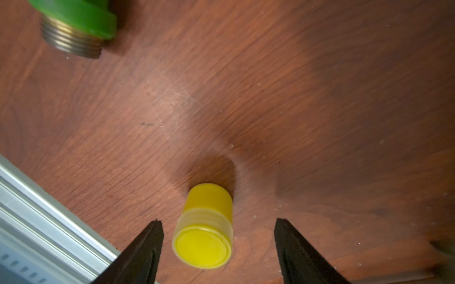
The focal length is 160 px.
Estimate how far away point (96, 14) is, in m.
0.063
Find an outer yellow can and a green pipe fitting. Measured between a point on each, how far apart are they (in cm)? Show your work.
Outer yellow can: at (202, 234), depth ≈ 8.7 cm
Green pipe fitting: at (78, 23), depth ≈ 6.0 cm
Difference across the image ≈ 10.0 cm
Depth difference = 8.7 - 6.0 = 2.7 cm
Distance = sqrt(difference across the image^2 + depth difference^2) = sqrt(10.0^2 + 2.7^2) = 10.4 cm
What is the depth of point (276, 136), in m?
0.092
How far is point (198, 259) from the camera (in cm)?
9.6
